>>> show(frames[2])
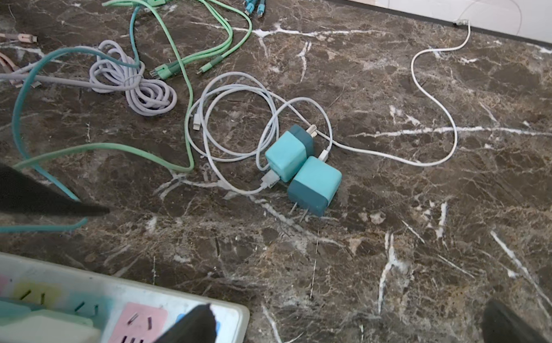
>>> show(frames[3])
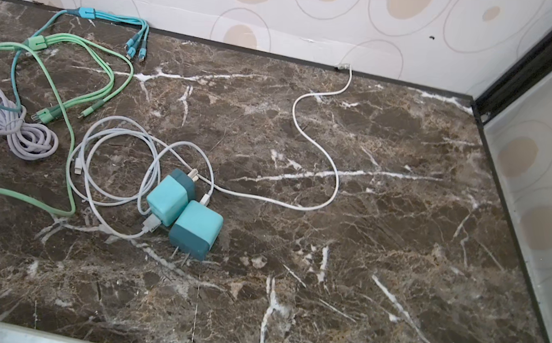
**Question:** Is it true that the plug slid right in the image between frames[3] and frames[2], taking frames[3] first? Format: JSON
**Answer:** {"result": "yes"}

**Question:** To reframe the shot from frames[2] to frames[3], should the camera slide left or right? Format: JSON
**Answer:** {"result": "right"}

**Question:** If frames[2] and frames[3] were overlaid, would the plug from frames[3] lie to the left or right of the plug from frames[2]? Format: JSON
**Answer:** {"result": "left"}

